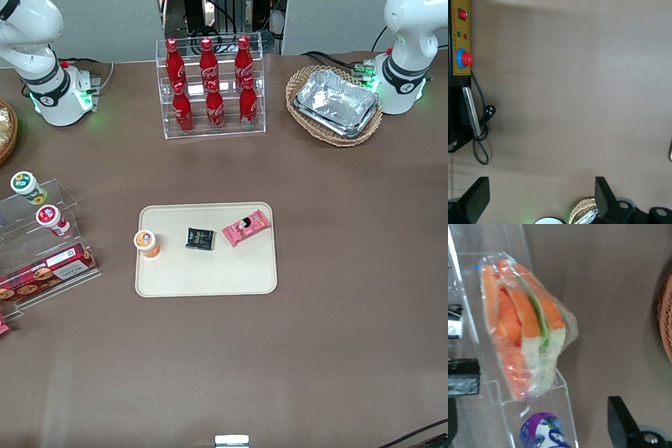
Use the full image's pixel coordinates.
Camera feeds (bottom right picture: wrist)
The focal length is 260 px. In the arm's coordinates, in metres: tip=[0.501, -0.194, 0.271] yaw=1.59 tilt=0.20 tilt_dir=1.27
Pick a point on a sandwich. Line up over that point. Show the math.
Sandwich: pixel (524, 331)
Spot straight below the gripper: (526, 364)
Gap right in the image ≈ -0.001 m
Gap up in the image ≈ 0.034 m
Image right, in the arm's axes = (cos(yaw), sin(yaw)) = (cos(1.59), sin(1.59)) = (-0.019, 1.000)
Image up, in the arm's axes = (-sin(yaw), cos(yaw)) = (-1.000, -0.019)
Move = gap right × image right + gap up × image up = -0.001 × (-0.019, 1.000) + 0.034 × (-1.000, -0.019) = (-0.034, -0.002) m
New position = tip + move = (0.501, -0.194) + (-0.034, -0.002) = (0.467, -0.196) m
Distance to move = √((-0.034)² + (-0.002)²) = 0.034 m
Lined up already (within 0.02 m)? 0.034 ≥ 0.02, so no
